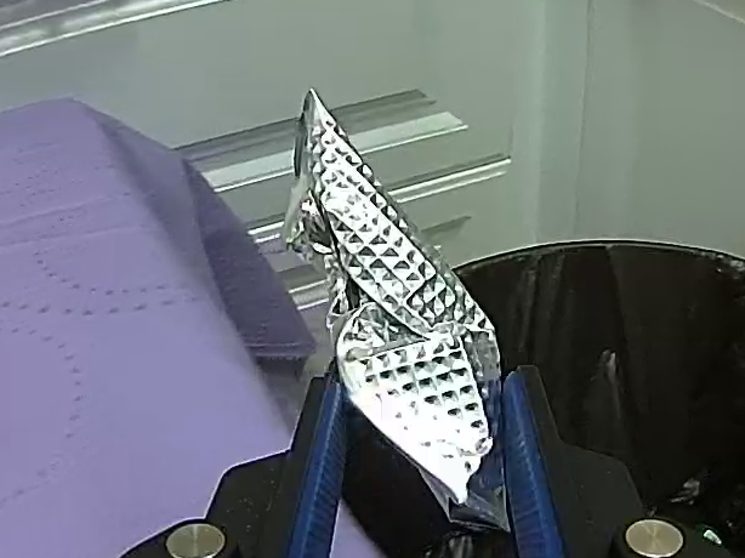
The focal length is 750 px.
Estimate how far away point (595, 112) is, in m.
0.648
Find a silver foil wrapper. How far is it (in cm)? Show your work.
Pixel: (414, 340)
Opposite edges: (336, 361), (454, 273)
Size in the image = √((454 - 336)² + (361 - 273)²) = 147 px
True size ≈ 2.6 cm
Depth = focal length · true size / size in the image = 750 · 2.6 / 147 = 13.3 cm
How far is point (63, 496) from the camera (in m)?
0.178
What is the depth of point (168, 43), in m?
0.534
